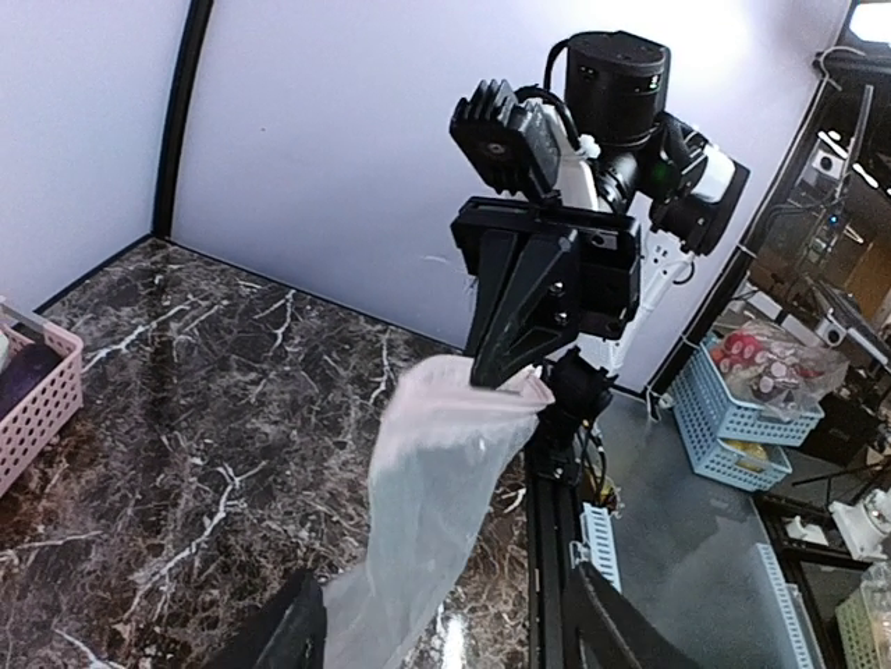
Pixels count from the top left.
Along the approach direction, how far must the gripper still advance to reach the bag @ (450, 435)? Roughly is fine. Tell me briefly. The gripper's remaining advance to be level with the bag @ (450, 435) is 10 cm.
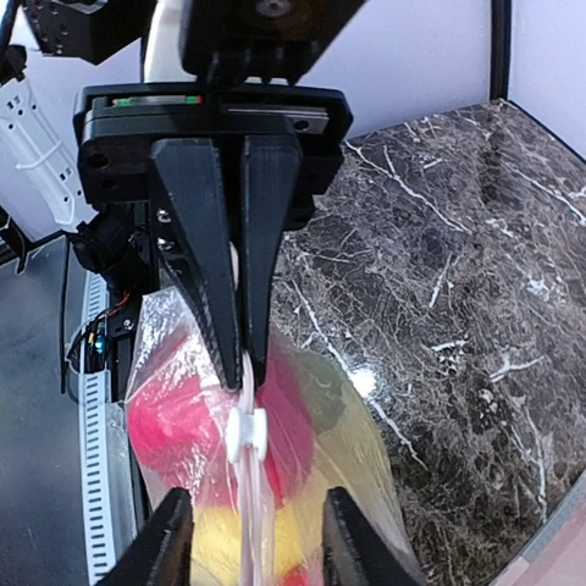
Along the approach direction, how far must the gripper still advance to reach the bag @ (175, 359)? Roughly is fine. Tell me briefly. The gripper's remaining advance to be level with the bag @ (175, 359) is 7 cm.
